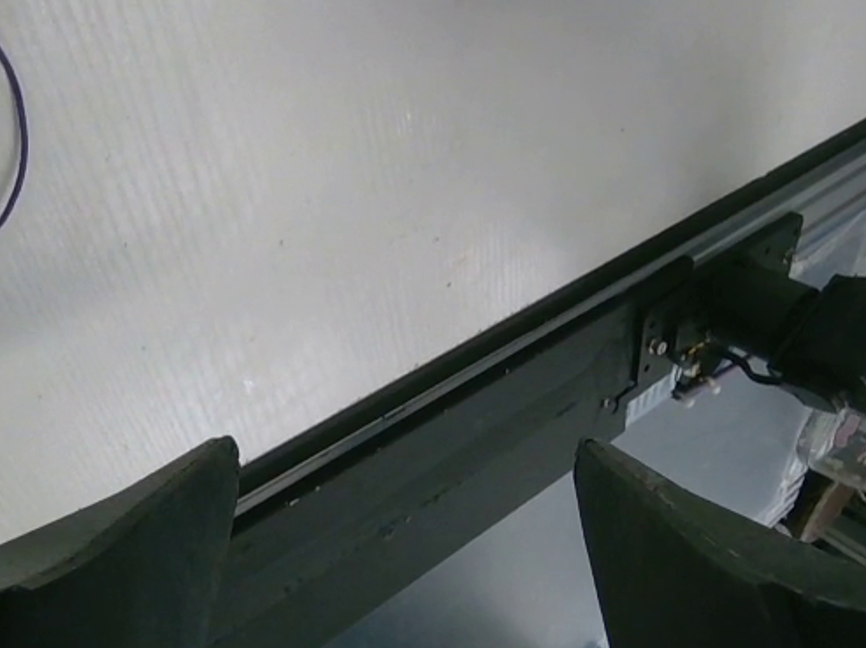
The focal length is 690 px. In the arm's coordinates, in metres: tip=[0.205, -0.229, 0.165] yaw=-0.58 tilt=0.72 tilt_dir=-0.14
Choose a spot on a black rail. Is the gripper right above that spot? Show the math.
Black rail: at (443, 446)
Spot straight below the gripper: (147, 233)
Error right in the image ≈ 0.140 m
Error up in the image ≈ -0.172 m
Image right, in the arm's axes = (cos(yaw), sin(yaw)) = (cos(-0.58), sin(-0.58)) = (0.836, -0.548)
Image up, in the arm's axes = (-sin(yaw), cos(yaw)) = (0.548, 0.836)
Move = error right × image right + error up × image up = 0.140 × (0.836, -0.548) + (-0.172) × (0.548, 0.836) = (0.023, -0.221) m
Goal = tip + move = (0.205, -0.229) + (0.023, -0.221) = (0.228, -0.450) m
Distance to move = √(0.023² + (-0.221)²) = 0.222 m
Lined up (within 0.02 m)? 0.222 ≥ 0.02, so no
